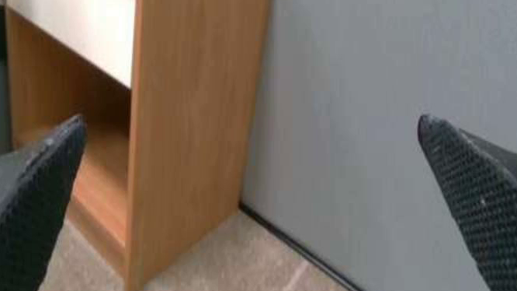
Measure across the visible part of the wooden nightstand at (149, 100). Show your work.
Actual span ≈ 50.4 cm
Opposite edges: (9, 78), (253, 117)
Span in the image = √((253 - 9)² + (117 - 78)²) = 247 px
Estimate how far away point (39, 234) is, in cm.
9.2
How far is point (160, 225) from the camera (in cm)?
64.6
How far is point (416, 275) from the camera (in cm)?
62.5
